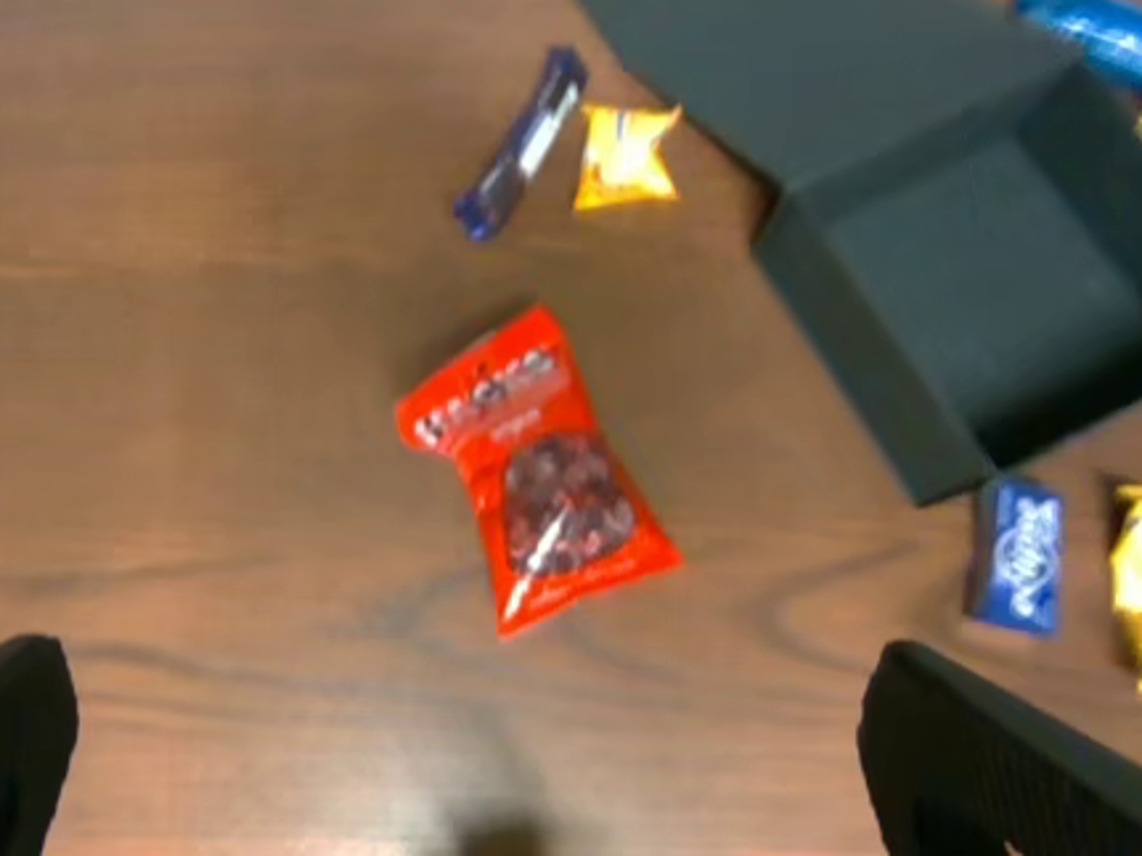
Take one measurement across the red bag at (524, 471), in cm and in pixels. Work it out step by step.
Physical size ≈ 14.7 cm
Edge pixels: (463, 354), (587, 591)
Apparent size = sqrt((587 - 463)^2 + (591 - 354)^2) = 267 px
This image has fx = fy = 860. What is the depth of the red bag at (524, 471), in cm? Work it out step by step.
Distance from the camera = focal length * physical size / apparent size = 860 * 14.7 / 267 = 47.3 cm
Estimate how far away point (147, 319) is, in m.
0.550
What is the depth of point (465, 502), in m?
0.504
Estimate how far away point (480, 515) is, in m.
0.479
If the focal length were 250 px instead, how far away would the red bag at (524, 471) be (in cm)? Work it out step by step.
Distance from the camera = focal length * physical size / apparent size = 250 * 14.7 / 267 = 13.8 cm
